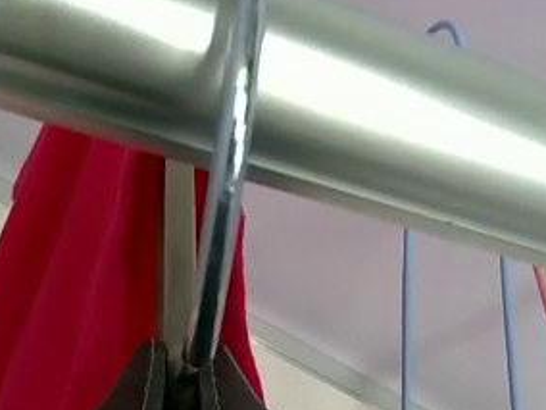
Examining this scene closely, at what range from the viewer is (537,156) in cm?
13.7

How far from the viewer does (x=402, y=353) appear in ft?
2.21

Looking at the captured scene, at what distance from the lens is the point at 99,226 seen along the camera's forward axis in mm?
161

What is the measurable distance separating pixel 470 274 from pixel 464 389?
146 millimetres

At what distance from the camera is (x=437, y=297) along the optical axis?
0.62m

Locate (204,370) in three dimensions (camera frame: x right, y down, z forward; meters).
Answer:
(-0.011, 0.027, 0.119)

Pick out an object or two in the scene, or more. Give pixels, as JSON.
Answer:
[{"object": "hanger", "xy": [233, 93]}]

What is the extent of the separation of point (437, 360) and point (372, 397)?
0.07 m

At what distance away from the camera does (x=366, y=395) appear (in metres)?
0.69

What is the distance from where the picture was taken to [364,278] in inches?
24.70

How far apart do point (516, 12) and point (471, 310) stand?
0.26m

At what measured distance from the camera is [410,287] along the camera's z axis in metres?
0.62

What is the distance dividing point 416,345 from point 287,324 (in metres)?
0.12

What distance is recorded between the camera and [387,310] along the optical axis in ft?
2.12

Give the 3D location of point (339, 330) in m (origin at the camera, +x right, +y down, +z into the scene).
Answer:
(0.059, 0.113, 0.676)
